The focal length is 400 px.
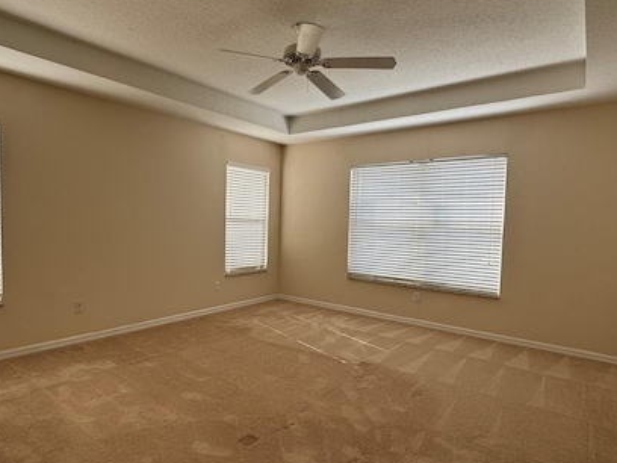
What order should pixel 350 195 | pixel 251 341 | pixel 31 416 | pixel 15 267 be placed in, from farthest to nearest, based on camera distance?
pixel 350 195, pixel 251 341, pixel 15 267, pixel 31 416

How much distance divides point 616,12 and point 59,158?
427 cm

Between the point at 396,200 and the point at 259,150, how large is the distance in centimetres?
214

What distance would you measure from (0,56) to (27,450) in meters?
2.86

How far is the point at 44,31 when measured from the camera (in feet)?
9.79

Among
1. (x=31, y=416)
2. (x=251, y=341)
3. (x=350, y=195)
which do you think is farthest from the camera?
(x=350, y=195)

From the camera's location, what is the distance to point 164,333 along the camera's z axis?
4.37 metres

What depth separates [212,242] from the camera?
5.35 metres

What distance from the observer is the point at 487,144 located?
191 inches

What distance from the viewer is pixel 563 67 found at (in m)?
3.93

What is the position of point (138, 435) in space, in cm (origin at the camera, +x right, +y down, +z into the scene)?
(-105, 125, 232)

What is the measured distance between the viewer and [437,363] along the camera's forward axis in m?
3.91

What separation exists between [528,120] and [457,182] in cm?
92

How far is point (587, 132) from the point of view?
14.3 feet

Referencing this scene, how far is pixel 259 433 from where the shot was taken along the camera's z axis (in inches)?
96.5

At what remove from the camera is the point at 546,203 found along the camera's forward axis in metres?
4.53

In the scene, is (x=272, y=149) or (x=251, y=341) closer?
(x=251, y=341)

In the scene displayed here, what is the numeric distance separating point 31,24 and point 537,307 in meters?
5.36

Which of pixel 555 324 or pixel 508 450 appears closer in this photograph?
pixel 508 450

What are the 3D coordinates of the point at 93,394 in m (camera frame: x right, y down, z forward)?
(-1.62, 1.22, 2.79)

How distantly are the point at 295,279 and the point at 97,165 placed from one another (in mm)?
3446

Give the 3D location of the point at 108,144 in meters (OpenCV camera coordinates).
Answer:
(-2.14, -0.92, 4.06)
